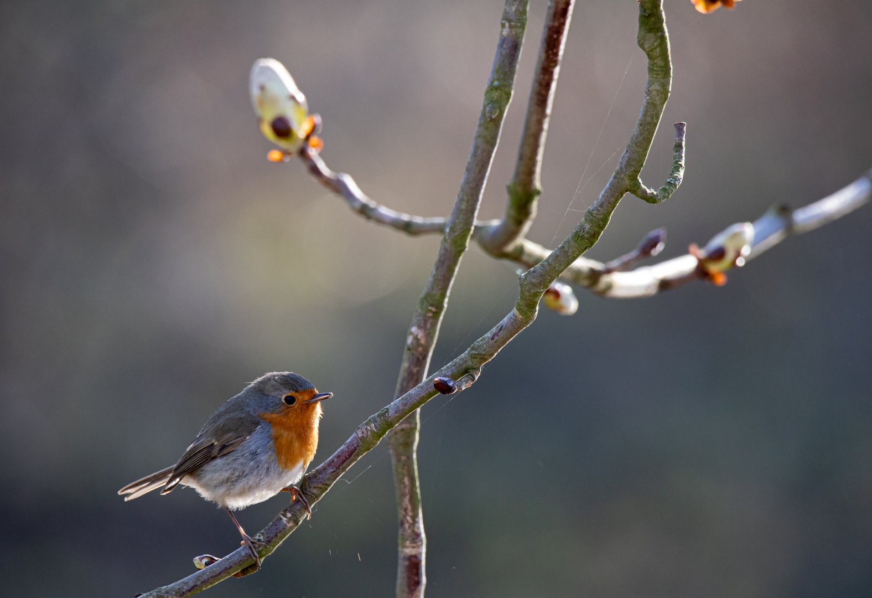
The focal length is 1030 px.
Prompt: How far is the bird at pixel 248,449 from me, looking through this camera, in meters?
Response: I'd estimate 0.570 m.

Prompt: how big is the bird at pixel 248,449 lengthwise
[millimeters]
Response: 130 mm.

